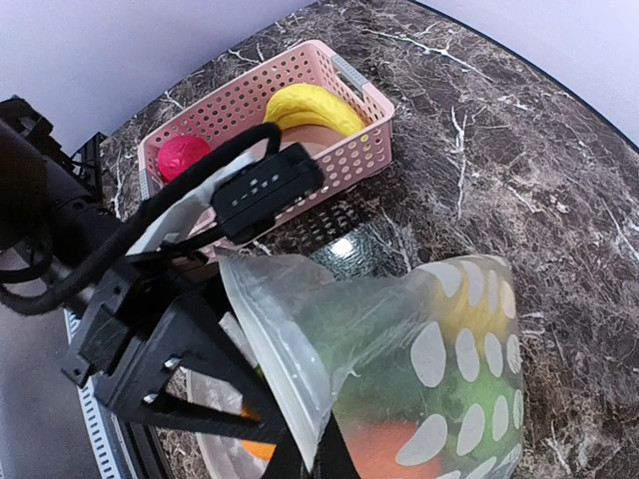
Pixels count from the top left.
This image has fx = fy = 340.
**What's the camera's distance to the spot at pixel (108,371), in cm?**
about 11.4 centimeters

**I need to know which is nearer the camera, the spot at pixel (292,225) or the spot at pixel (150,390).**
the spot at pixel (150,390)

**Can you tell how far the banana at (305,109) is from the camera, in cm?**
about 40.8 centimeters

